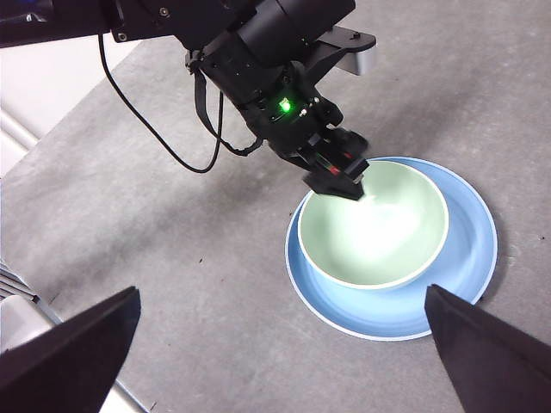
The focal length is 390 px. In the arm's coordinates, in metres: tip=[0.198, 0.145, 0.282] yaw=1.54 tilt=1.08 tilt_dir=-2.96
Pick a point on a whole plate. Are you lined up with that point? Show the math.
Whole plate: at (470, 274)
Going straight down, the gripper lands: below the image
Error right in the image ~ 0.088 m
Error up in the image ~ 0.120 m
Image right, in the arm's axes = (cos(yaw), sin(yaw)) = (cos(1.54), sin(1.54)) = (0.031, 1.000)
Image up, in the arm's axes = (-sin(yaw), cos(yaw)) = (-1.000, 0.031)
Move = error right * image right + error up * image up = 0.088 * (0.031, 1.000) + 0.120 * (-1.000, 0.031) = (-0.117, 0.092) m
New position = tip + move = (0.198, 0.145) + (-0.117, 0.092) = (0.081, 0.237) m
Length of the move = sqrt((-0.117)**2 + 0.092**2) = 0.149 m
Lined up (within 0.02 m)? 0.149 >= 0.02, so no
